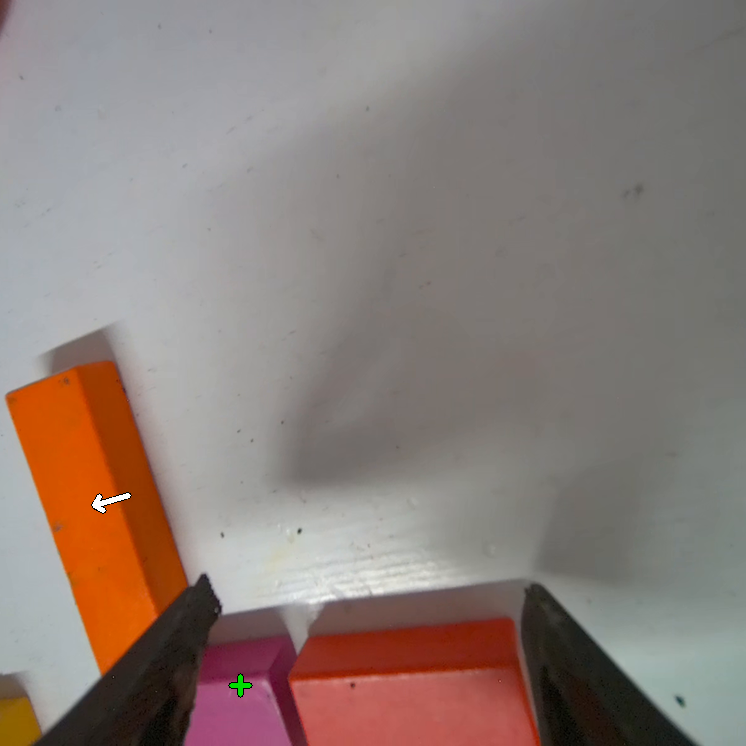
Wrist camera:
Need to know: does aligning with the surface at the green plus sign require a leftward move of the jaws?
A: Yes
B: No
A
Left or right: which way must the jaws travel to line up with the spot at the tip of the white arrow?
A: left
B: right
A
